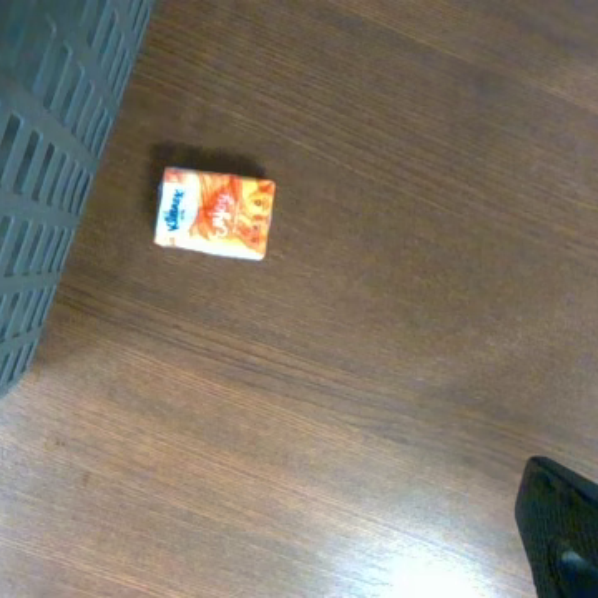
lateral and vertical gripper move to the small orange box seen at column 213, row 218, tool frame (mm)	29 left, then 37 down
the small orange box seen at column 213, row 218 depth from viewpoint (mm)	358
